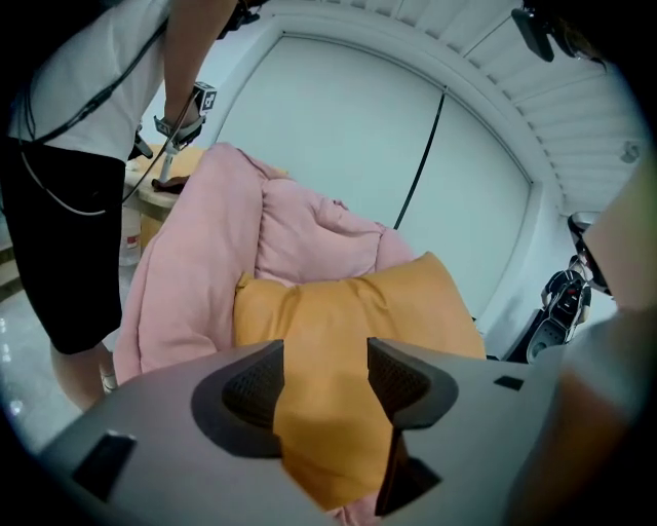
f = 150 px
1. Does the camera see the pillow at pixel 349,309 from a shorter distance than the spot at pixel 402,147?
Yes.
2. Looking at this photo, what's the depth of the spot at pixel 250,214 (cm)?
Approx. 22.9 cm.
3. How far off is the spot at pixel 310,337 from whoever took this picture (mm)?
Approx. 170 mm.
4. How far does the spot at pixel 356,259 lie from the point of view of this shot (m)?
Approx. 0.401 m.
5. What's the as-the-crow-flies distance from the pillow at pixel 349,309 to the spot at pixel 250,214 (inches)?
Approx. 8.4 in.
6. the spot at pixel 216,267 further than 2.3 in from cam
Yes.
